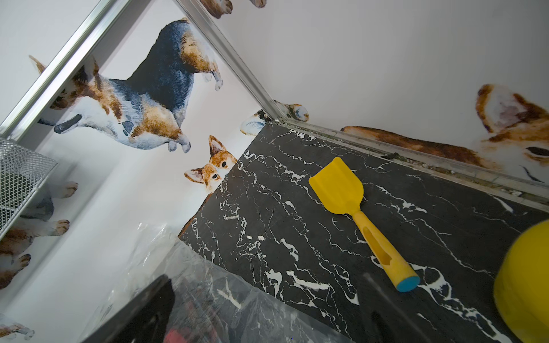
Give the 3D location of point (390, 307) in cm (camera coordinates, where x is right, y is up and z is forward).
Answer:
(4.4, -4.5, 6.8)

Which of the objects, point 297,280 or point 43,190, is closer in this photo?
point 297,280

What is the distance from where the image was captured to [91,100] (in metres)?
0.428

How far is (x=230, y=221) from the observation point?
1.576ft

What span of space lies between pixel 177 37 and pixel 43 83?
0.272 metres

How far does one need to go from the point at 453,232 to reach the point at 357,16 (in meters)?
0.252

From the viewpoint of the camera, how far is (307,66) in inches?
13.86

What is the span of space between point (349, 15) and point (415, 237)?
25.9 centimetres

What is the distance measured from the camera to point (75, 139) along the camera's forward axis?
437 millimetres

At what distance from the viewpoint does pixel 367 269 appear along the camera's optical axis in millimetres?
248

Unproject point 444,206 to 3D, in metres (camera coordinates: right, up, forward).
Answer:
(0.214, -0.036, 0.230)

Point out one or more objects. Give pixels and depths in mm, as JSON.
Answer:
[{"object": "yellow scoop", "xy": [342, 190], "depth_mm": 313}]

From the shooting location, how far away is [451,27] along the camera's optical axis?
0.171 meters

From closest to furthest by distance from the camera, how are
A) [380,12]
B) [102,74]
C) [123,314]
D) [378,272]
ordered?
[123,314] < [380,12] < [378,272] < [102,74]

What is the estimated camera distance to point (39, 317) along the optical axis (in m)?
0.523

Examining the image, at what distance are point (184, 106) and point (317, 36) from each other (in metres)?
0.379

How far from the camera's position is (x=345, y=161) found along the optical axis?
349 mm
